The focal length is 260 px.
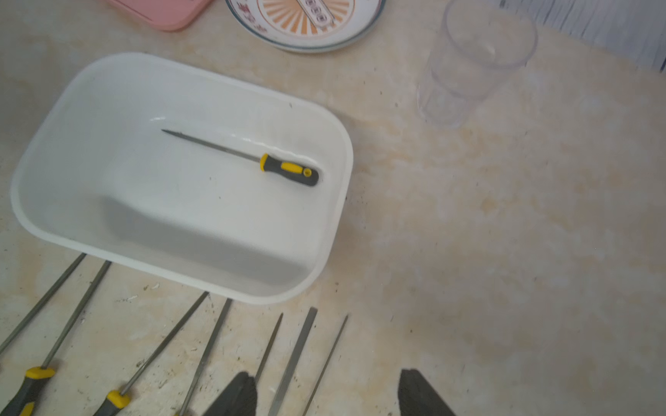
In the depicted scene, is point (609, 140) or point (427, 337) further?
point (609, 140)

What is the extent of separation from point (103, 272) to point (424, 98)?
36.1cm

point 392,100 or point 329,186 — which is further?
point 392,100

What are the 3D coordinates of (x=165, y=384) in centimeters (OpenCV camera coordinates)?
(-14.3, 14.0, 21.0)

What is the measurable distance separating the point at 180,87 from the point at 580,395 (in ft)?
1.53

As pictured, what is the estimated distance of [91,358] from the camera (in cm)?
21.3

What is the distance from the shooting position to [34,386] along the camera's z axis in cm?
19.3

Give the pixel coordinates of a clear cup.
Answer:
(473, 55)

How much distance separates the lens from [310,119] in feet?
0.77

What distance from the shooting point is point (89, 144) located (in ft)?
0.78

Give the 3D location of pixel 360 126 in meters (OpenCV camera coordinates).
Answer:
(0.031, -0.086, 0.299)

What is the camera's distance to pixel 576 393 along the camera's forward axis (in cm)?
22.6

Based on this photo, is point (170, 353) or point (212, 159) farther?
point (212, 159)

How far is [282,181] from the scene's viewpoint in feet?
0.88

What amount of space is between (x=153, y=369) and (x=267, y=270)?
0.12 m

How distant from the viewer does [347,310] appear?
239 mm

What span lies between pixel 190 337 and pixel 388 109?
301 millimetres

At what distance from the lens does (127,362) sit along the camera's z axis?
0.700ft
